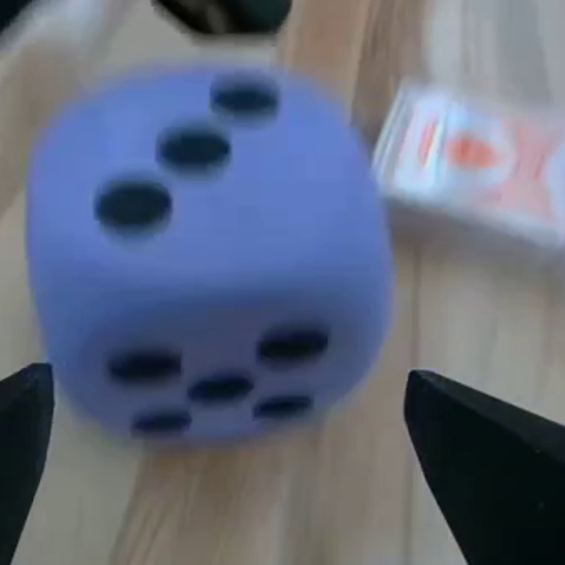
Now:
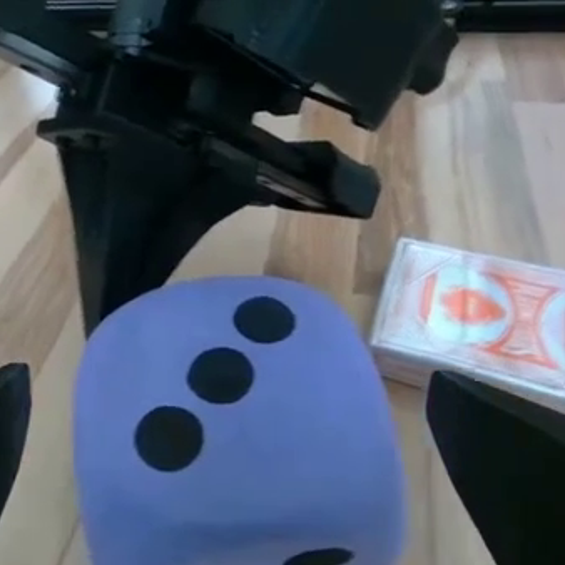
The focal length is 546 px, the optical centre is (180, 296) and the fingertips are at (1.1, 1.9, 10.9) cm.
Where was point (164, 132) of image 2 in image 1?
out of view
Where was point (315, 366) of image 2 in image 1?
[297, 143]
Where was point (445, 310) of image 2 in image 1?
[447, 155]
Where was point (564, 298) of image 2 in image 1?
out of view
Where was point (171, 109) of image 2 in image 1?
out of view
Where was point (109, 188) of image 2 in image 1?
out of view
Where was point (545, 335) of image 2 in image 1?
[549, 180]
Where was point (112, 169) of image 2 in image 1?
out of view
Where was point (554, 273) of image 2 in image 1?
[560, 120]
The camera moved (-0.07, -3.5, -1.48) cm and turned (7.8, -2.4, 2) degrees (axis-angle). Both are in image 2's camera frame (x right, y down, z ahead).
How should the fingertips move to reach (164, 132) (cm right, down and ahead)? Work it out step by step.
Match in image 1: out of view, so can't triangulate
Depth by eye ≈ 16.3 cm
Right of the camera = (x - centre x) * depth / focal length = (164 - 180) * 16.3 / 546 = -0.5 cm
Down from the camera = (y - centre y) * depth / focal length = (132 - 296) * 16.3 / 546 = -4.9 cm
From the fingertips = (right, down, depth) - fingertips = (-0.5, -4.9, 16.3) - (1.1, 1.9, 10.9) = (-1.6, -6.8, 5.4) cm
Between the fingers? no
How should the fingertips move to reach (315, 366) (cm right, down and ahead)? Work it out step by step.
Match in image 1: (297, 143)
Lens distortion: small
Without the rotation = (297, 143) rotated by (-7.8, 2.4, -2) degrees = (313, 215)
Disparity in y = 215 - 366 = -151 px
Pixels from centre = 215 - 296 = -81 px
Depth = (focal length * move down - pixels from centre * move ahead) / disparity = (546 * (-3.5) - (-81) * (-1.48)) / (-151) = (-1911 - 119.88) / (-151) = -2030.88 / (-151) = 13.4 cm
Right of the camera = (x - centre x) * depth / focal length = (315 - 180) * 13.4 / 546 = 3.3 cm
Down from the camera = (y - centre y) * depth / focal length = (366 - 296) * 13.4 / 546 = 1.7 cm
From the fingertips = (right, down, depth) - fingertips = (3.3, 1.7, 13.4) - (1.1, 1.9, 10.9) = (2.2, -0.2, 2.5) cm
Between the fingers? no
